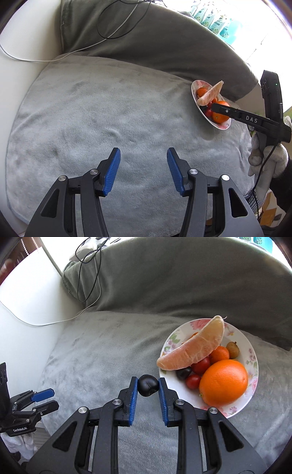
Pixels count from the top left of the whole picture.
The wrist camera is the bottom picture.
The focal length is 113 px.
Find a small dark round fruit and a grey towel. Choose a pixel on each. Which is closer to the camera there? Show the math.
Small dark round fruit: at (147, 386), depth ≈ 10.7 cm
Grey towel: at (95, 364), depth ≈ 24.4 cm
Depths: 10.7 < 24.4
Closer to the camera: small dark round fruit
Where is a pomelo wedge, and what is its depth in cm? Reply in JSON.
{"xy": [192, 350], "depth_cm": 14.2}
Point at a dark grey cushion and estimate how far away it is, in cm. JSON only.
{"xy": [173, 284], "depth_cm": 20.3}
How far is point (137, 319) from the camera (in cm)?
27.4
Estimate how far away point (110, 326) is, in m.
0.288
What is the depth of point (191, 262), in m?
0.140
